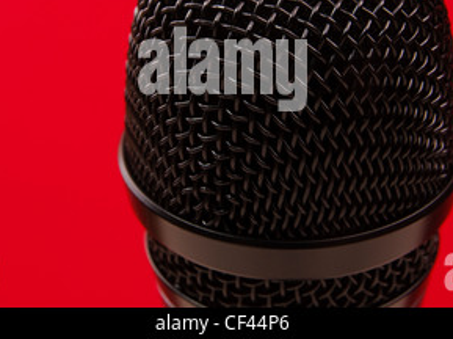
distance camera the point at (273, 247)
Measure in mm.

Looks like 140 mm.

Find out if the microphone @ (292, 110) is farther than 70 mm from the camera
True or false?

True.

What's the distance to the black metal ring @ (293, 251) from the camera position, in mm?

The camera is 140 mm from the black metal ring @ (293, 251).

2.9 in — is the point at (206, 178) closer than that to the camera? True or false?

False.

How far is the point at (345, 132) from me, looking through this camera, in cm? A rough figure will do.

13 cm or so.

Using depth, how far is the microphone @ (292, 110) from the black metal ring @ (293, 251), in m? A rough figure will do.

The distance is about 0.02 m.

